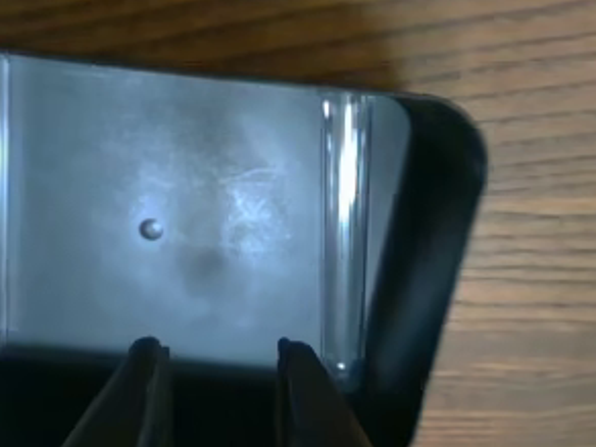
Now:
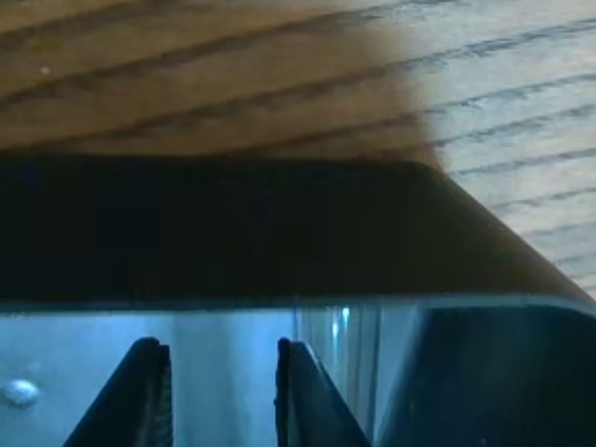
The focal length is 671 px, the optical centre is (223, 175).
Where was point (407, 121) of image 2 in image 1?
[385, 66]
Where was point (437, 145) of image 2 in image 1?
[402, 82]
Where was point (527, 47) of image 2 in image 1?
[447, 29]
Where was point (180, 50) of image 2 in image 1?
[269, 16]
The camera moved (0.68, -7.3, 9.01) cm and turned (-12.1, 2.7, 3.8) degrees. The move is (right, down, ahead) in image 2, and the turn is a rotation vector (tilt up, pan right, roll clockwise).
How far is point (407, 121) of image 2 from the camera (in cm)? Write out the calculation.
In image 1: (385, 66)
Lens distortion: small
Without the rotation = (385, 66) rotated by (12.1, -2.7, -3.8) degrees = (348, -95)
Disparity in y = -95 - 121 = -216 px
Pixels from centre = -95 - 175 = -270 px
Depth = (focal length * move down - pixels from centre * move ahead) / disparity = (671 * (-7.3) - (-270) * 9.01) / (-216) = (-4898.3 - (-2432.7)) / (-216) = -2465.6 / (-216) = 11.4 cm
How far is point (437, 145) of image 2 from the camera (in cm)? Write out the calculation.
In image 1: (402, 82)
Lens distortion: small
Without the rotation = (402, 82) rotated by (12.1, -2.7, -3.8) degrees = (366, -78)
Disparity in y = -78 - 145 = -223 px
Pixels from centre = -78 - 175 = -253 px
Depth = (focal length * move down - pixels from centre * move ahead) / disparity = (671 * (-7.3) - (-253) * 9.01) / (-223) = (-4898.3 - (-2279.53)) / (-223) = -2618.77 / (-223) = 11.7 cm
